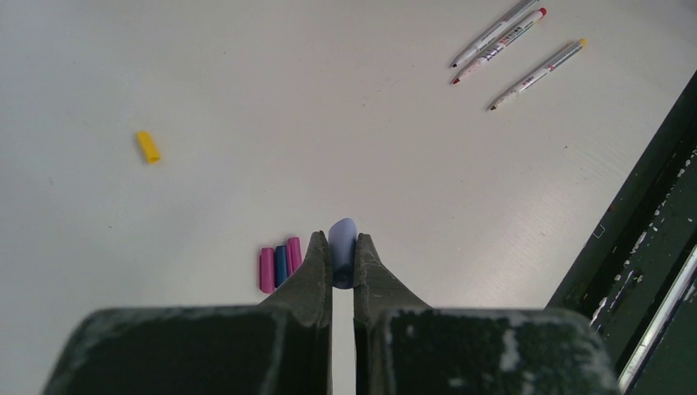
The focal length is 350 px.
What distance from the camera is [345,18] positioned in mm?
375

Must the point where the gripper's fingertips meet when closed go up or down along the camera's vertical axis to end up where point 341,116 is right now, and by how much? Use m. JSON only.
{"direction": "up", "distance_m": 0.101}

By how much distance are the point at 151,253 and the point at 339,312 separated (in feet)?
1.03

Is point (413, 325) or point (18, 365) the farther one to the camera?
point (18, 365)

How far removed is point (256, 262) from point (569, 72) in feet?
1.25

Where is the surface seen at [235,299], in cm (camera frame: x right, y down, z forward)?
(-10.6, 9.3, 32.5)

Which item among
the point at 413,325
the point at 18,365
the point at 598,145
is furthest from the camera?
the point at 598,145

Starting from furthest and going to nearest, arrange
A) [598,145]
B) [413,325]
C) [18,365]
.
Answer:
[598,145] → [18,365] → [413,325]

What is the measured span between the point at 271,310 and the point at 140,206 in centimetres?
35.6

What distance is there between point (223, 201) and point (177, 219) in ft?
0.15

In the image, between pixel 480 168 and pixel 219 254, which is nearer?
pixel 219 254

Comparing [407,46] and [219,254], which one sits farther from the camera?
[407,46]

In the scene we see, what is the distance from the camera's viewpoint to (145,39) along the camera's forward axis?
362 millimetres

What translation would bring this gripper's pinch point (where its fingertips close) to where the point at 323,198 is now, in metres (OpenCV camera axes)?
(-0.025, -0.018, 0.194)

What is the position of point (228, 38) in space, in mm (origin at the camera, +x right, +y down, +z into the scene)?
(-128, -167, 366)

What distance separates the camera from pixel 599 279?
34.8cm

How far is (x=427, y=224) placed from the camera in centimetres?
34.3

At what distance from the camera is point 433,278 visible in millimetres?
335

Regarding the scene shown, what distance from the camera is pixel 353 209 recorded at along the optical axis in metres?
0.34

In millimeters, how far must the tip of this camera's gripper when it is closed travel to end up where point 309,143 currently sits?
218

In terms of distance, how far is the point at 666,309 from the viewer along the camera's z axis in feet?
1.11

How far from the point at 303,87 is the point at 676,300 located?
16.58 inches

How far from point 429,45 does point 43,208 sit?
1.356 feet

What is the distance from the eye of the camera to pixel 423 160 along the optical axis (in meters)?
0.35

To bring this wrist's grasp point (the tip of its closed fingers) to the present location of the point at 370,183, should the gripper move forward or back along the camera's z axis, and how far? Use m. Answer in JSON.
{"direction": "forward", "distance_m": 0.198}

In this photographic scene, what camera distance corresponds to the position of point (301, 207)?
0.34 meters

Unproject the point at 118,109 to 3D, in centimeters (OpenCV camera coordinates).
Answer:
(-23.1, -8.9, 34.9)
